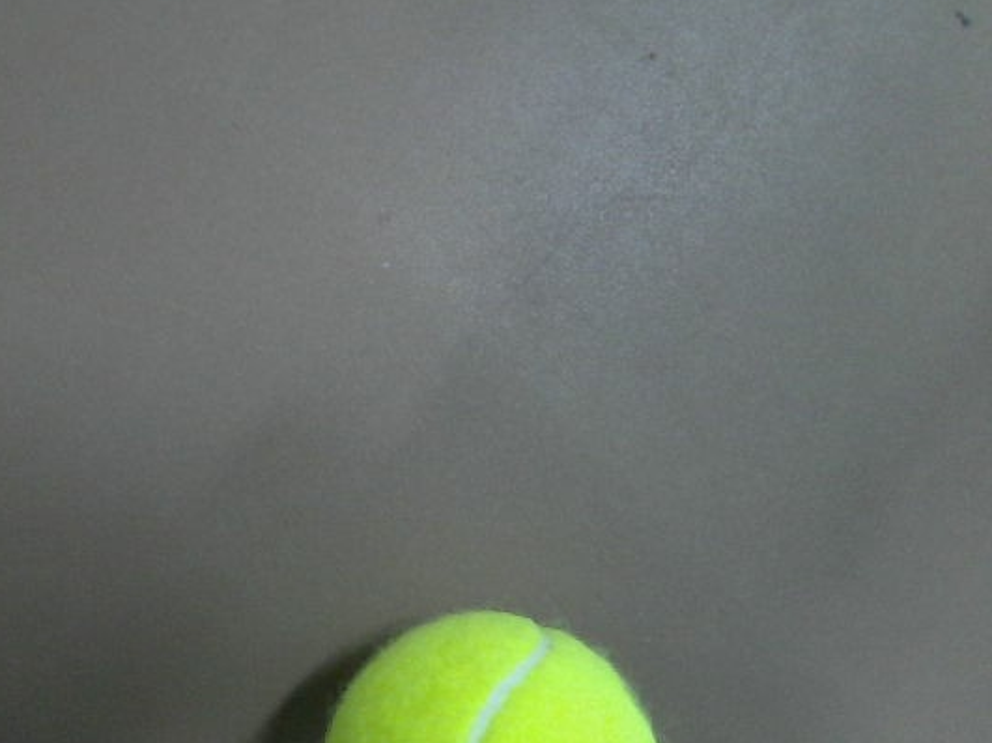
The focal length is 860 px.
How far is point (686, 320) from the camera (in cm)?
20.6
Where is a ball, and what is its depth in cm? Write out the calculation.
Location: (484, 725)
Endpoints: (331, 723), (649, 723)
Size in the image = 649 - 331 = 318 px
Actual size ≈ 5.7 cm
Depth = focal length · actual size / size in the image = 860 · 5.7 / 318 = 15.4 cm
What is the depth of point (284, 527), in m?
0.19
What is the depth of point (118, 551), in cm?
19.0
